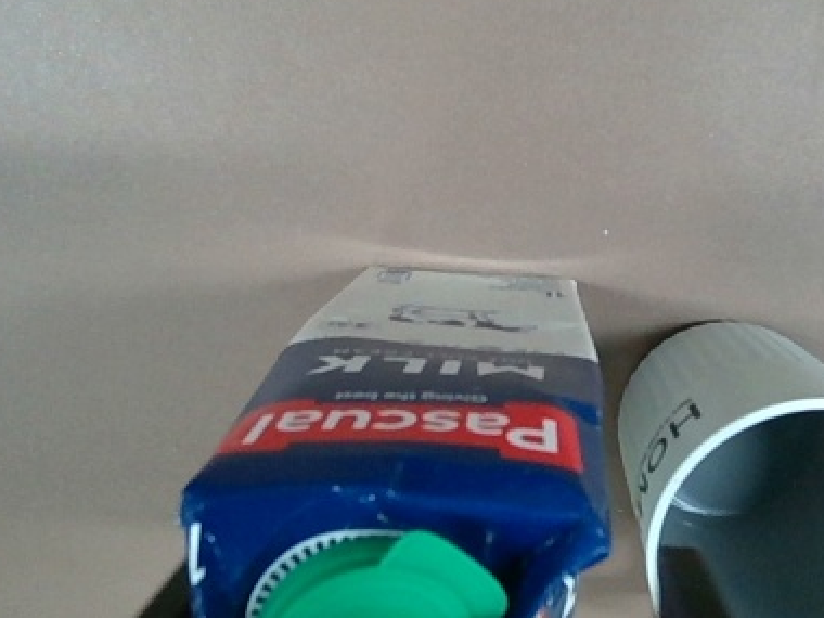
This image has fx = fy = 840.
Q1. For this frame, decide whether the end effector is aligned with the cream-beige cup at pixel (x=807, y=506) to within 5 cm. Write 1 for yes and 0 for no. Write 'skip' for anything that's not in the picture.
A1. 0

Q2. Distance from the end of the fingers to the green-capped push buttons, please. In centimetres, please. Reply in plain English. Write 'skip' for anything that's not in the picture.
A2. skip

